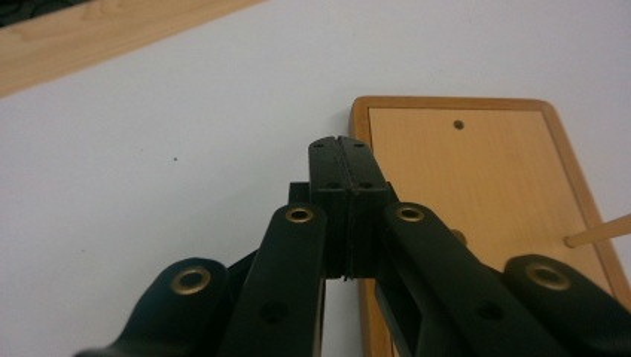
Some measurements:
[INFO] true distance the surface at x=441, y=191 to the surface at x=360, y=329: 81 mm
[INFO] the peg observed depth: 151 mm
